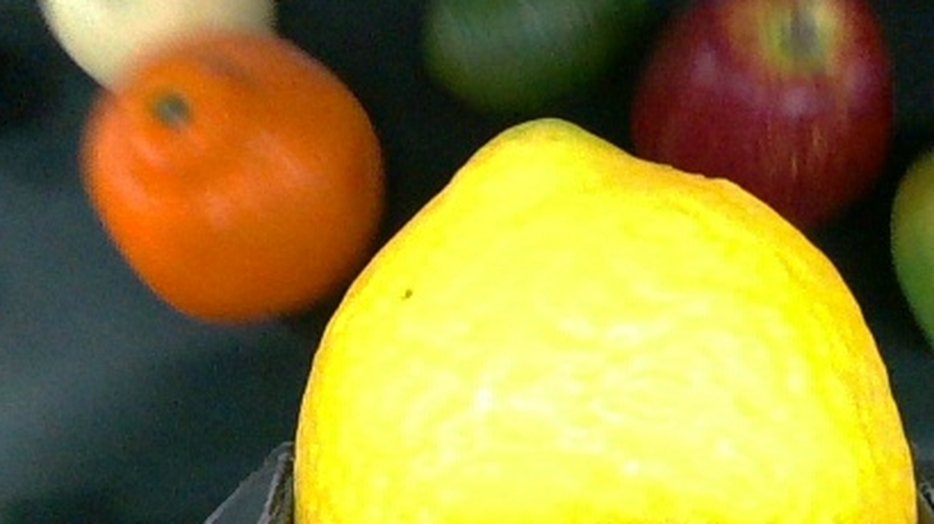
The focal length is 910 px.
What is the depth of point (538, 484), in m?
0.071
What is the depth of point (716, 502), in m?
0.072
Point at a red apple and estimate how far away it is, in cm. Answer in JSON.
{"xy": [766, 89], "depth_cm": 24.0}
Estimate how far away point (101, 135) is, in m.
0.259
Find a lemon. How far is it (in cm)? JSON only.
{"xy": [602, 484], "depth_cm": 7.1}
